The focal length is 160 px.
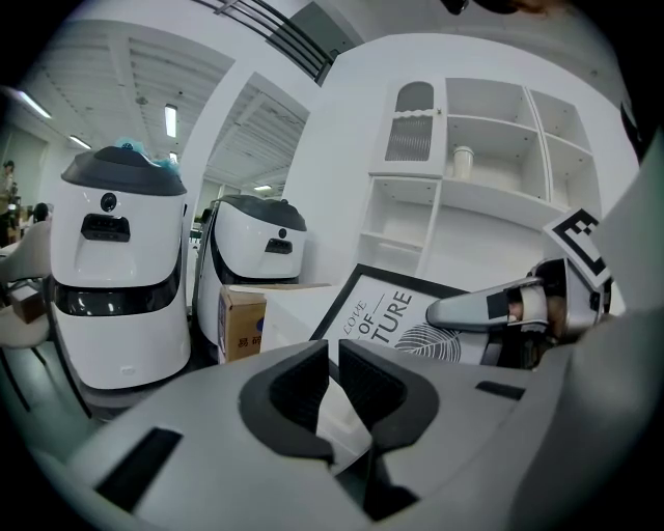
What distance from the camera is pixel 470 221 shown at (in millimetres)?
570

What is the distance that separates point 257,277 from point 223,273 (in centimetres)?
16.7

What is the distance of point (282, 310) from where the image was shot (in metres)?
0.352

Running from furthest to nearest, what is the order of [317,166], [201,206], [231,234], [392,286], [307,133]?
[201,206] → [307,133] → [317,166] → [231,234] → [392,286]

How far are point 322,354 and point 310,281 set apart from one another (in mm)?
1069

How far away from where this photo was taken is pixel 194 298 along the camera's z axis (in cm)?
83.8

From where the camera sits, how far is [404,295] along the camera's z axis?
17.2 centimetres

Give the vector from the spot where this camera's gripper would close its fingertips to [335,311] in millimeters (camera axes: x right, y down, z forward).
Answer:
(-2, 14, 109)

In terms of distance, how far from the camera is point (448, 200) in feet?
1.847

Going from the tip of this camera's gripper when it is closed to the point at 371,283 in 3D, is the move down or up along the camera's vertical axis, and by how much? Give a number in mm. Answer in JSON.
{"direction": "up", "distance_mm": 27}

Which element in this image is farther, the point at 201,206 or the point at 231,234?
the point at 201,206

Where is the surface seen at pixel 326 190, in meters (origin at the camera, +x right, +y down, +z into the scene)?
(-0.039, -0.570, 1.129)

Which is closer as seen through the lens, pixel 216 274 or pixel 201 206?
pixel 216 274

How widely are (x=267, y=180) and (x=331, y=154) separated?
13.452 ft

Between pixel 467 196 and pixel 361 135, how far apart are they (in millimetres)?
899

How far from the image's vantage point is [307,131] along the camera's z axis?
1361 mm

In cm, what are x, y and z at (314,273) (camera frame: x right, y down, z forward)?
(-12.0, 6.3, 112.9)

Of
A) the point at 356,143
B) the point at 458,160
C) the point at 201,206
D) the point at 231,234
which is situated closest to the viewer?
the point at 458,160

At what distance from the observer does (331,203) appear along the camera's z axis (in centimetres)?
108.4

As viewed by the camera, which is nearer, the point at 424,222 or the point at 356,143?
the point at 424,222

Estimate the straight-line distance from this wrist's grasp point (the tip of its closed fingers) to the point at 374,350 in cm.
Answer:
2.8

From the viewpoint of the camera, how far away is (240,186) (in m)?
4.889

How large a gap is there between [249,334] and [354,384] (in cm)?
52.9

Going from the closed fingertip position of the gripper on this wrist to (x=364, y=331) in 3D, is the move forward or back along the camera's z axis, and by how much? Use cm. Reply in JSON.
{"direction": "forward", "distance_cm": 6.6}

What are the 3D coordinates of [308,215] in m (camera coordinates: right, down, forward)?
(-0.184, -0.401, 1.225)

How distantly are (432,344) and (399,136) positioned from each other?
76.3 cm

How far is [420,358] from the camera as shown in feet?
0.238
